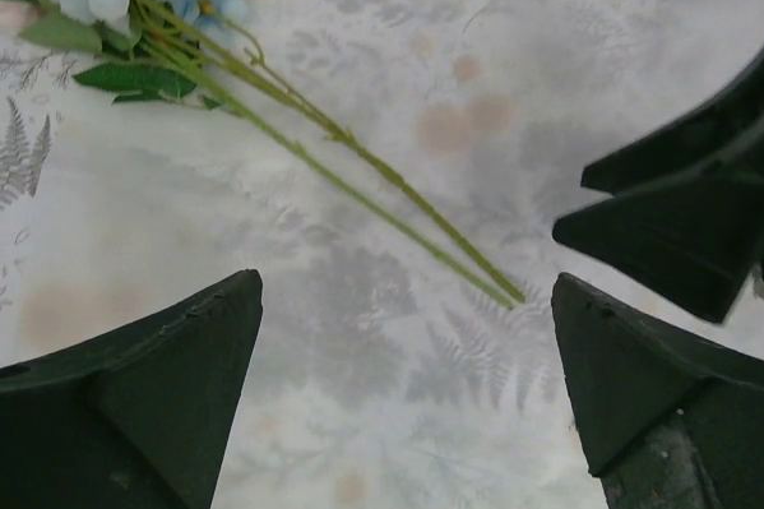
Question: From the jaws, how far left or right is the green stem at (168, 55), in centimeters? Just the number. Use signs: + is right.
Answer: -15.9

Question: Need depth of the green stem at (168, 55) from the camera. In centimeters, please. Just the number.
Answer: 32.7

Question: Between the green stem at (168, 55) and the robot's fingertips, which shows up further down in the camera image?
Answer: the robot's fingertips

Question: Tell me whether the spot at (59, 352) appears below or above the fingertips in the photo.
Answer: below

